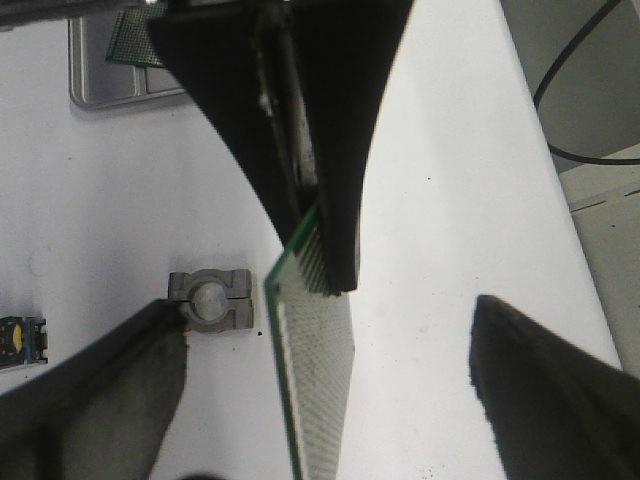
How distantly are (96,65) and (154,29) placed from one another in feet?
1.079

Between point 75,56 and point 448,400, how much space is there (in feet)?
1.169

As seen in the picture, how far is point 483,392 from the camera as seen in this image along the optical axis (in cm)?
10.5

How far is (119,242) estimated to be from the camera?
338 millimetres

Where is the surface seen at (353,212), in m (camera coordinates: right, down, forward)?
(0.007, -0.001, 0.109)

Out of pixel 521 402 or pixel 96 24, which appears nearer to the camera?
pixel 521 402

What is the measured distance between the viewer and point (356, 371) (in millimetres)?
304

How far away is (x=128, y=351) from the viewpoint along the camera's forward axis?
8.9cm

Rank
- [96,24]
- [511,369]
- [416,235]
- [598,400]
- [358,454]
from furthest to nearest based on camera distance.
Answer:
1. [96,24]
2. [416,235]
3. [358,454]
4. [511,369]
5. [598,400]

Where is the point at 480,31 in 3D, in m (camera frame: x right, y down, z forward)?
(0.116, -0.135, 0.359)

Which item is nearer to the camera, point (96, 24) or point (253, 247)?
point (253, 247)

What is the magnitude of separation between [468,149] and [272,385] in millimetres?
202

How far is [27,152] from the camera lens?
1.188 ft

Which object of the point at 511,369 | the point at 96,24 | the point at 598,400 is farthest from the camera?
the point at 96,24

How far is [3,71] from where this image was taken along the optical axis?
382 mm

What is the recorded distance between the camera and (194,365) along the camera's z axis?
312 mm

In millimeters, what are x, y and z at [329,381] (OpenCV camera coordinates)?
(2, 39, 118)

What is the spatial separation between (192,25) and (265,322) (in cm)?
24.9

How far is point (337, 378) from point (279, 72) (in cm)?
8.0

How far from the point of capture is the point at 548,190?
1.061 feet

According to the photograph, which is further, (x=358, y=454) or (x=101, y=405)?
(x=358, y=454)

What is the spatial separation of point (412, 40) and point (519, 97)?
0.087 meters

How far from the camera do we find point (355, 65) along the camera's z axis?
9.0cm
